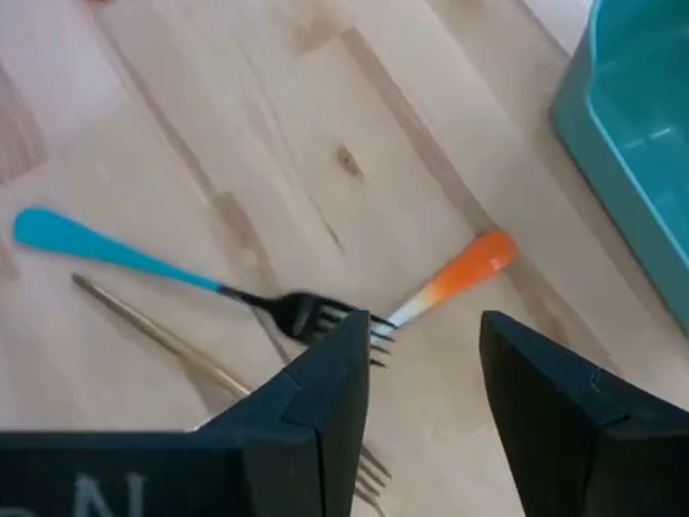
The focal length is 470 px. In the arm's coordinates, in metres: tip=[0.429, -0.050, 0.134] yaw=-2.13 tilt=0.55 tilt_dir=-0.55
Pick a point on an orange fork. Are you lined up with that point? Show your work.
Orange fork: at (441, 292)
Where the gripper would land: (413, 342)
Gap right in the image ~ 0.015 m
Gap up in the image ~ 0.025 m
Image right, in the arm's axes = (cos(yaw), sin(yaw)) = (cos(-2.13), sin(-2.13)) = (-0.531, -0.848)
Image up, in the arm's axes = (-sin(yaw), cos(yaw)) = (0.848, -0.531)
Move = gap right * image right + gap up * image up = 0.015 * (-0.531, -0.848) + 0.025 * (0.848, -0.531) = (0.013, -0.026) m
New position = tip + move = (0.429, -0.050) + (0.013, -0.026) = (0.442, -0.076) m
Length of the move = sqrt(0.013**2 + (-0.026)**2) = 0.029 m
Lined up (within 0.02 m)? 0.029 >= 0.02, so no
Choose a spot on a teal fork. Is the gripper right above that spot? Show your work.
Teal fork: at (170, 272)
Where the gripper would land: (413, 342)
Gap right in the image ~ -0.124 m
Gap up in the image ~ 0.034 m
Image right, in the arm's axes = (cos(yaw), sin(yaw)) = (cos(-2.13), sin(-2.13)) = (-0.531, -0.848)
Image up, in the arm's axes = (-sin(yaw), cos(yaw)) = (0.848, -0.531)
Move = gap right * image right + gap up * image up = -0.124 * (-0.531, -0.848) + 0.034 * (0.848, -0.531) = (0.095, 0.087) m
New position = tip + move = (0.429, -0.050) + (0.095, 0.087) = (0.524, 0.037) m
Length of the move = sqrt(0.095**2 + 0.087**2) = 0.129 m
Lined up (within 0.02 m)? 0.129 >= 0.02, so no
